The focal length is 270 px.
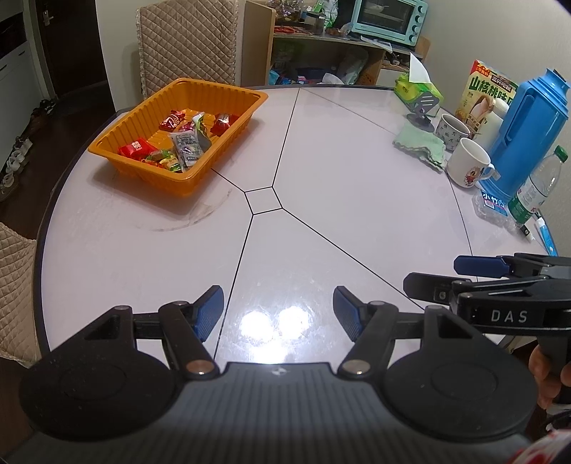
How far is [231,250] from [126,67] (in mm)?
1305

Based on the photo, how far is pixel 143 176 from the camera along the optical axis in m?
0.356

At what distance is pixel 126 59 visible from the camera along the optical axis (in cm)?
98.9

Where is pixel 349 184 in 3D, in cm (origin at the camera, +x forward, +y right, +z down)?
(43.4, 12.0, -6.9)

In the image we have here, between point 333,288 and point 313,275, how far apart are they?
29 mm

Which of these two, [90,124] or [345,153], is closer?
[345,153]

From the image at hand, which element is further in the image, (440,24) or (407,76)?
(440,24)

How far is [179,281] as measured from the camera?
302 millimetres

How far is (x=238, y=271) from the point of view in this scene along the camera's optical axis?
320 mm

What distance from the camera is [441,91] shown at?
42.59 inches

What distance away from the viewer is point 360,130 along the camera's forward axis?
54.7 centimetres

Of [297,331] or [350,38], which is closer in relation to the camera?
[297,331]

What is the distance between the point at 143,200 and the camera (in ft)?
1.207

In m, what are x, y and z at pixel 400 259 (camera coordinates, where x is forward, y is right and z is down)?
(0.356, 0.177, 0.049)

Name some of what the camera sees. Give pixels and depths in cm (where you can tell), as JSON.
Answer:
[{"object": "orange tray", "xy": [228, 139]}, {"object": "round table", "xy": [339, 200], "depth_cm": 40.9}]

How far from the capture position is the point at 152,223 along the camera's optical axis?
0.347 metres

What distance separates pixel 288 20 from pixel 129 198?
1.120m

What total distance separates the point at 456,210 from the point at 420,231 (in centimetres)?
13.0
